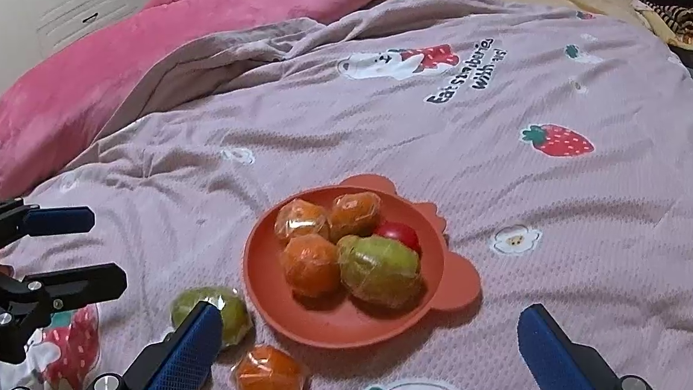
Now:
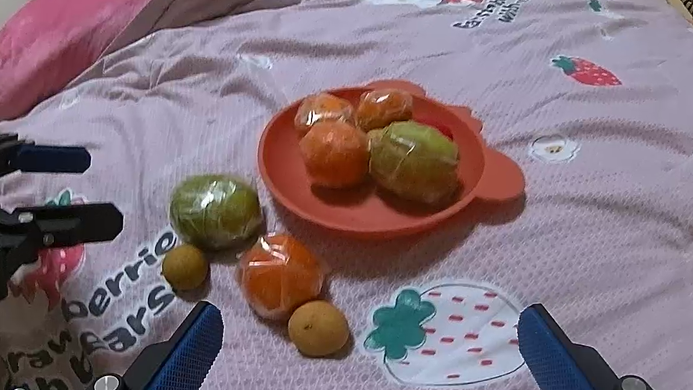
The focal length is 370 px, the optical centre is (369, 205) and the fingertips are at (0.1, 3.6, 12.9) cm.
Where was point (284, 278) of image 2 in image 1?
[270, 386]
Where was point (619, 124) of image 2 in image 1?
[583, 204]
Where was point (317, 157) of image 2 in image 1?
[293, 273]
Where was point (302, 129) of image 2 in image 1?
[281, 239]
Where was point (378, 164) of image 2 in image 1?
[346, 278]
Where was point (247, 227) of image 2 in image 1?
[238, 335]
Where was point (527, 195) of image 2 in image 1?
[484, 296]
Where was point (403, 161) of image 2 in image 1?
[367, 278]
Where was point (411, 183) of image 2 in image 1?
[376, 295]
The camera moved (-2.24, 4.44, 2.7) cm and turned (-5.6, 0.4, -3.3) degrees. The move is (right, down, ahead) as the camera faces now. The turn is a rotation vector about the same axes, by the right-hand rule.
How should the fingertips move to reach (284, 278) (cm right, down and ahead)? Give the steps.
Same point in image 1: (270, 386)
Lens distortion: too large to triangulate
Estimated depth ≈ 15.7 cm
Right of the camera = (x − centre x) × depth ÷ focal length = (284 − 369) × 15.7 ÷ 370 = -3.6 cm
Down from the camera = (y − centre y) × depth ÷ focal length = (278 − 205) × 15.7 ÷ 370 = 3.1 cm
Offset = (right, down, depth) − fingertips = (-3.6, 3.1, 15.7) − (0.1, 3.6, 12.9) = (-3.7, -0.5, 2.8) cm
Would closing now pinch that exact spot? no
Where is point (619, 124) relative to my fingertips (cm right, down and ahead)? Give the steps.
Same point in image 1: (583, 204)
Lens distortion: too large to triangulate
Estimated depth ≈ 22.5 cm
Right of the camera ≈ 18.6 cm
Down from the camera ≈ -6.0 cm
Offset = (right, down, depth) − fingertips = (18.6, -6.0, 22.5) − (0.1, 3.6, 12.9) = (18.5, -9.6, 9.6) cm
Would closing now pinch that exact spot? no
